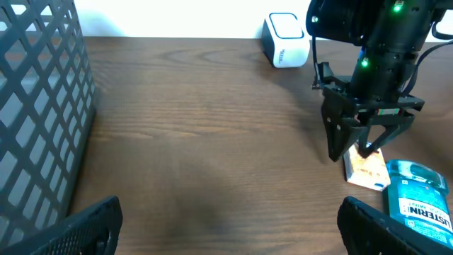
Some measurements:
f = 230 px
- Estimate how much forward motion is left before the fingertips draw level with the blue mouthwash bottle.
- Counting only the direction the gripper points, the blue mouthwash bottle is ahead of the jaw tips by 0.142 meters.
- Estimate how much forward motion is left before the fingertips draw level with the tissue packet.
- Counting only the direction the gripper points, the tissue packet is ahead of the jaw tips by 0.197 meters.
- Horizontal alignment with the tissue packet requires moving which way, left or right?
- Compared with the jaws, the tissue packet is off to the right.
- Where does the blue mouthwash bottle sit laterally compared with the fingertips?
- The arm's lateral step to align the jaws with the blue mouthwash bottle is 0.237 meters to the right.
